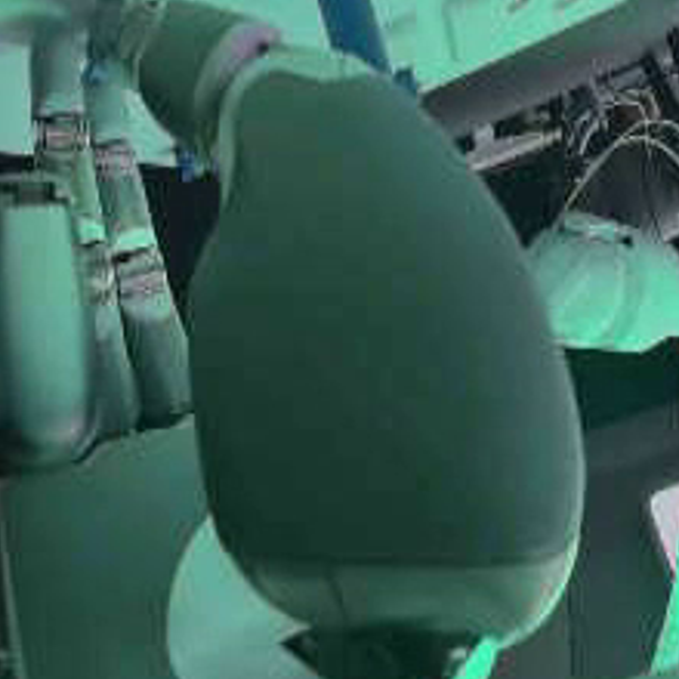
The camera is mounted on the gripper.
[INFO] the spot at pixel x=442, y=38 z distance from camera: 22.1 centimeters.
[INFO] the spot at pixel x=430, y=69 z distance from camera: 26.7 centimeters.
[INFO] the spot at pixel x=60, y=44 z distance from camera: 9.4 centimeters.
